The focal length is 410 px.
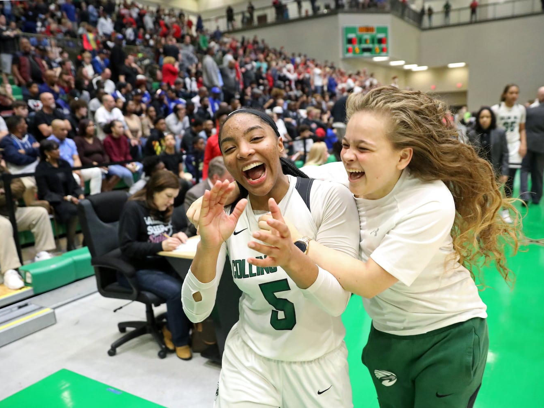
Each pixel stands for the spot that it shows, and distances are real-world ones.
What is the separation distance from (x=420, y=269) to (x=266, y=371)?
598 millimetres

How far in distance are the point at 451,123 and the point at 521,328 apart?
7.90 ft

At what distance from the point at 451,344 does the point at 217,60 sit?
13.2 m

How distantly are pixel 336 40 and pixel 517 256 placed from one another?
56.4 ft

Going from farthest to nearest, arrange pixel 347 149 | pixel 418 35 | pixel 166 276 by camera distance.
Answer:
pixel 418 35
pixel 166 276
pixel 347 149

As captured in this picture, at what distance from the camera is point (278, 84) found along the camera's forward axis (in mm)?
12921

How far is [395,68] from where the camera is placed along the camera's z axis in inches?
969

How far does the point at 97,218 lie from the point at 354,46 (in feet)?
61.7

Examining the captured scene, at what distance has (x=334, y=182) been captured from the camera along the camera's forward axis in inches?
55.6

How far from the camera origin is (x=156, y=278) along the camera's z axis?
122 inches

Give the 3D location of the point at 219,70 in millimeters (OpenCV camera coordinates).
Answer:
(-1363, -3478, 10668)

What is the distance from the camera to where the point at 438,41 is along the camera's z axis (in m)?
22.6

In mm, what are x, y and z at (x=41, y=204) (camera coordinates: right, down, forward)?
(-2425, 6, 4312)

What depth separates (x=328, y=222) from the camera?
4.20 ft

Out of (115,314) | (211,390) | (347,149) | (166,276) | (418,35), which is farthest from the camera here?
(418,35)

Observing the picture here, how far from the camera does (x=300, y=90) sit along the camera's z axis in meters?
14.5

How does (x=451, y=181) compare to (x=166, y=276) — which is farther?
(x=166, y=276)

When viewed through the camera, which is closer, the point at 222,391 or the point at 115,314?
the point at 222,391

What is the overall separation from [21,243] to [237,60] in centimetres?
1036

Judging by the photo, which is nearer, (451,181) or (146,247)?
(451,181)

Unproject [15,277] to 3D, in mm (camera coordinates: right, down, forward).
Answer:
(-2354, 677, 3759)

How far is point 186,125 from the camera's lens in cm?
764

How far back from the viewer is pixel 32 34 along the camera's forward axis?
8.54 m
